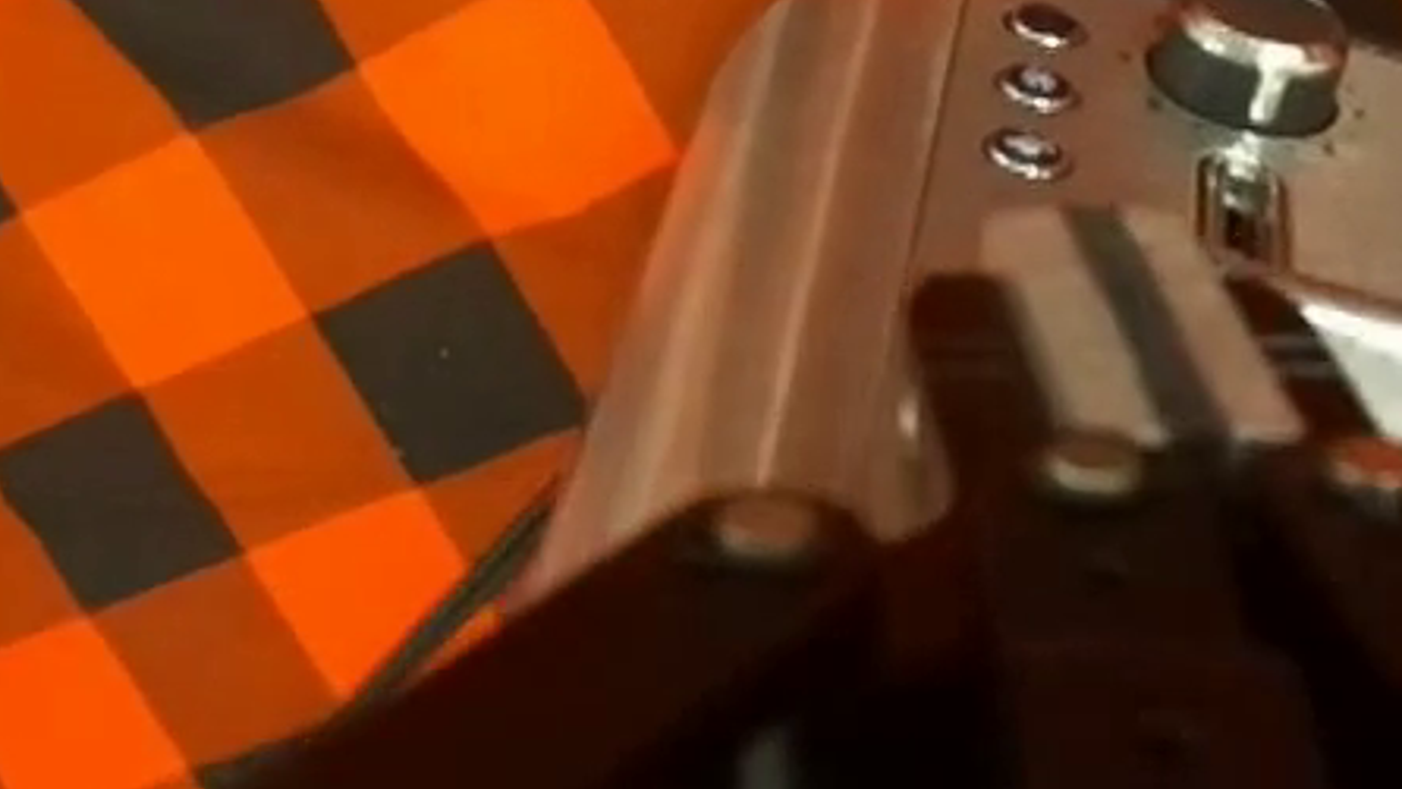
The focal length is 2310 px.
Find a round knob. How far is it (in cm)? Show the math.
Position in the image: (1249, 42)
Edges: (1165, 26), (1338, 75)
Apparent span = sqrt((1338 - 1165)^2 + (75 - 26)^2) = 180 px
Actual span: about 2.5 cm
Distance = focal length * actual span / apparent span = 2310 * 2.5 / 180 = 32.1 cm
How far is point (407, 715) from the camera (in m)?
0.11
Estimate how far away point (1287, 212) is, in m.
0.30
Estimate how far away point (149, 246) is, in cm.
44.5
